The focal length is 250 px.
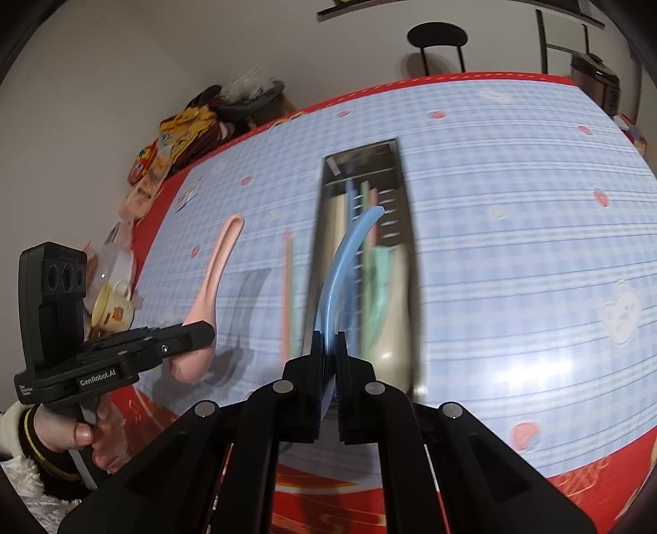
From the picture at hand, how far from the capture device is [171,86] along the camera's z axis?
2.727 feet

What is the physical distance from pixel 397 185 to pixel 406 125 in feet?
0.456

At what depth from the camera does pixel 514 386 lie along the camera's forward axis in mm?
144

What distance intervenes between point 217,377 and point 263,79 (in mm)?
1138

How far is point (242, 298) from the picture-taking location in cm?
30.6

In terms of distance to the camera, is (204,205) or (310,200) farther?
(204,205)

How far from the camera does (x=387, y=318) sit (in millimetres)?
197

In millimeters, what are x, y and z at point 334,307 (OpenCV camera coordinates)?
(4, 17, 127)

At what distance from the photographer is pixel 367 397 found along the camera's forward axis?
0.250 ft

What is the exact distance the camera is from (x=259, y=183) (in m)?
0.413

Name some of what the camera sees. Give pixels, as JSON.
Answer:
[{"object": "blue plastic spoon", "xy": [349, 255]}]

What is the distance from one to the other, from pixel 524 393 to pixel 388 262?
0.552ft

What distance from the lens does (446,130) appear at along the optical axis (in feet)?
0.953

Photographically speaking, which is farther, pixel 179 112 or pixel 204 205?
pixel 179 112

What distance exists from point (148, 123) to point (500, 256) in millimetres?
1288

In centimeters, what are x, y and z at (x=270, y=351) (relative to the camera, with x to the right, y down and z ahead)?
(-6.0, 8.2, 25.4)

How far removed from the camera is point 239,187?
44.2 cm

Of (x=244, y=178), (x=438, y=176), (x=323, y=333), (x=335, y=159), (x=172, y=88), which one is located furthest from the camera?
(x=172, y=88)
